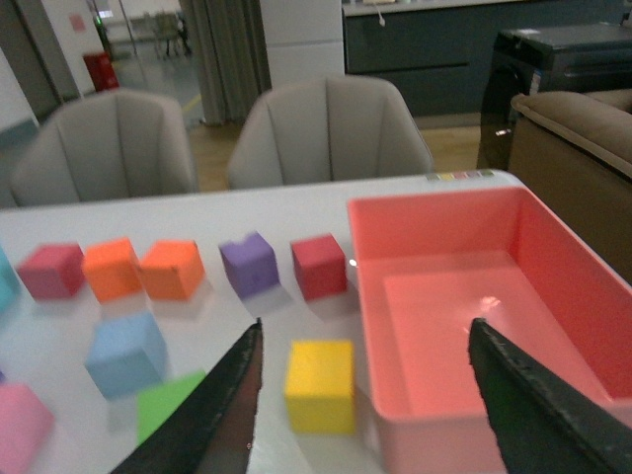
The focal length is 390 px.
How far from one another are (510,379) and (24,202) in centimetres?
121.0

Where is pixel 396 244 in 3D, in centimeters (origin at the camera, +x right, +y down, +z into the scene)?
(11.7, 0.4, 57.6)

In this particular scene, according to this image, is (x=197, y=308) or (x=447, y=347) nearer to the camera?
(x=447, y=347)

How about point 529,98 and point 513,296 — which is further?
point 529,98

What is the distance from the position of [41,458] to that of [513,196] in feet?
2.04

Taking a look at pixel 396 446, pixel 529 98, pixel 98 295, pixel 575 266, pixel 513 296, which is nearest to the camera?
pixel 396 446

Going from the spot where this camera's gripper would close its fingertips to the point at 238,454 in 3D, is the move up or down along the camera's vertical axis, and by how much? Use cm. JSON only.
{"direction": "down", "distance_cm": 2.1}

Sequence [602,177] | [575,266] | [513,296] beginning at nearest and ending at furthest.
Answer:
[575,266]
[513,296]
[602,177]

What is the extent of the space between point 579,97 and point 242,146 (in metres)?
1.22

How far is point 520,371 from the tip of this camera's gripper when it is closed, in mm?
40

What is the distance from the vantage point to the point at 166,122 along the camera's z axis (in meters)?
0.97

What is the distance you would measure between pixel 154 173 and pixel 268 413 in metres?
0.80

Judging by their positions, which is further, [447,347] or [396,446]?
[447,347]

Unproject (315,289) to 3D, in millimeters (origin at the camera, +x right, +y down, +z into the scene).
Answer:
(-1, 63, 519)

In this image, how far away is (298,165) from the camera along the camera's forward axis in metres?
1.02

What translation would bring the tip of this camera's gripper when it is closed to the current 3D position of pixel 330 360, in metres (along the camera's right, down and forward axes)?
(0.005, 0.088, 0.263)

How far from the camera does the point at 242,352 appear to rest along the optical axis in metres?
0.09

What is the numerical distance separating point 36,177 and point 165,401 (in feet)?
2.98

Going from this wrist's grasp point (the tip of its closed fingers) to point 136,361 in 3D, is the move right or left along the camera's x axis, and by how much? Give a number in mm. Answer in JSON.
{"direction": "left", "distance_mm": 194}

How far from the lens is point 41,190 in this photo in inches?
39.07

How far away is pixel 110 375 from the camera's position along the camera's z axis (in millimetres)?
403

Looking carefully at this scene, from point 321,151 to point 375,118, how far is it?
15.9cm

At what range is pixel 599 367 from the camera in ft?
1.27

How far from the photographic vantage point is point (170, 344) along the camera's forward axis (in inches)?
19.21

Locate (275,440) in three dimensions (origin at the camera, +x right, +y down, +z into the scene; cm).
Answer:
(-4.0, 19.0, 37.3)

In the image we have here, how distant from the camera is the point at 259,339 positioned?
0.313 ft

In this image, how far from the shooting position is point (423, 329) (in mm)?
472
